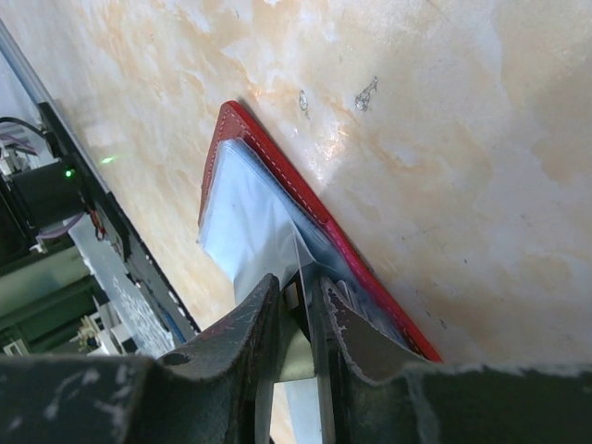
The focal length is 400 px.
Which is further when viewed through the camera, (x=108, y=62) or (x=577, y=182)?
(x=108, y=62)

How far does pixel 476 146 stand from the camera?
84 millimetres

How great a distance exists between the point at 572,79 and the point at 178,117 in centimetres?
16.9

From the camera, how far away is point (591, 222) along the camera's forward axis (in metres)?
0.072

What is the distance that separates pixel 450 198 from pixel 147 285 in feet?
1.356

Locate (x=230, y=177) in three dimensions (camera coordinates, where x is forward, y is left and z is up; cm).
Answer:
(16.3, 2.6, 1.8)

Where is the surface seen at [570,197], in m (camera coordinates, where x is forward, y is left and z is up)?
(0.073, -0.052, 0.005)

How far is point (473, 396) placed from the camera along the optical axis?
31mm

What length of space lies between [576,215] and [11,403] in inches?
3.46

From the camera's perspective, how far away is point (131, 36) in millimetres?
199

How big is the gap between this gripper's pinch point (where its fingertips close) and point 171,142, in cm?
11.8

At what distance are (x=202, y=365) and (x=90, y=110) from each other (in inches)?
12.63

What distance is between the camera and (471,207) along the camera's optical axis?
0.091m

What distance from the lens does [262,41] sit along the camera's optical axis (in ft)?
0.404

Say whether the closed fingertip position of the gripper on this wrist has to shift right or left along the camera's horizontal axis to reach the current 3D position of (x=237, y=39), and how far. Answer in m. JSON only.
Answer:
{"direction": "left", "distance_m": 0.020}

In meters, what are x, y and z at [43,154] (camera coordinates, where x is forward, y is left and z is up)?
(0.582, 0.363, 0.097)

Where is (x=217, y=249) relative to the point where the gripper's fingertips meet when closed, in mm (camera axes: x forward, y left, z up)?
(62, 41, 7)

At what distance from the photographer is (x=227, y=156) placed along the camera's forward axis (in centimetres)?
15.6

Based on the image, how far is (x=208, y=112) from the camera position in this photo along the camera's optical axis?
0.170m

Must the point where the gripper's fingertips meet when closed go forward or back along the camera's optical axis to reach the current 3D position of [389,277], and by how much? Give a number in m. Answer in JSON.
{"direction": "back", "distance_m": 0.025}

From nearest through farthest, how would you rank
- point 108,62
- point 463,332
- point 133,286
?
point 463,332
point 108,62
point 133,286

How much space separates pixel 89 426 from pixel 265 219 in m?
0.130

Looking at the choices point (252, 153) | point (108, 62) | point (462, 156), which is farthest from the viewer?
point (108, 62)

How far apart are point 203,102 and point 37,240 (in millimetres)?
356

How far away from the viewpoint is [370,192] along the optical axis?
0.115 m

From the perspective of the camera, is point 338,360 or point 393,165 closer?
point 338,360
